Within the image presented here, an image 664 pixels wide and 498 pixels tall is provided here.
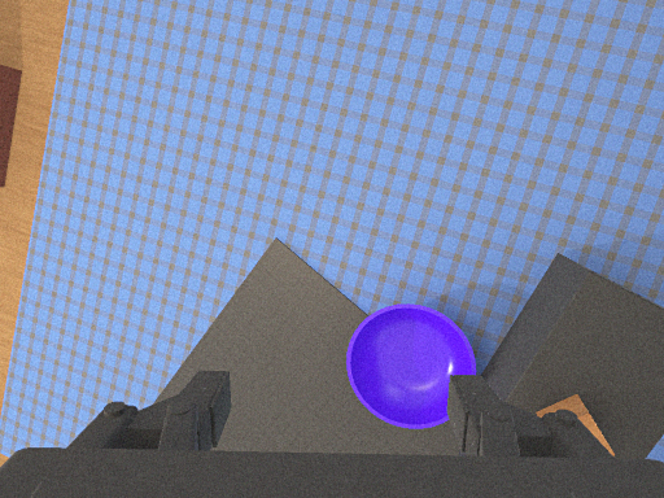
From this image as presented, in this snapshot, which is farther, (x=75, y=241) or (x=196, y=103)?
(x=75, y=241)

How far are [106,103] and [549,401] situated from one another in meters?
0.41

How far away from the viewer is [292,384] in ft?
1.31

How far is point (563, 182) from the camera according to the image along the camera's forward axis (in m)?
0.33

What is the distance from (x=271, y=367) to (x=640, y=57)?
349 mm

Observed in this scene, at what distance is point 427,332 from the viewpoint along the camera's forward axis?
362 mm

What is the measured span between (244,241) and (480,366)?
211 millimetres

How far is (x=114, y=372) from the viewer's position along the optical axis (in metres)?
0.45

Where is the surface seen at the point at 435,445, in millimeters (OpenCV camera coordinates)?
(80, 153, 374)

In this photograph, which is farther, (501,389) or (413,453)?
(413,453)

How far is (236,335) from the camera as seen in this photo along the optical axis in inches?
16.04

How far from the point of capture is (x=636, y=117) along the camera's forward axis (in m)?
0.32

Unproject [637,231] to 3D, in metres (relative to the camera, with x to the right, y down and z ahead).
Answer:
(0.207, -0.012, 0.325)

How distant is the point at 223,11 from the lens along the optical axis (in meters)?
0.38

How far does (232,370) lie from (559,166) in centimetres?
30.2

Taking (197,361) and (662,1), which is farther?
(197,361)

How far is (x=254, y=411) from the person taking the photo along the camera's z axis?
0.41 metres
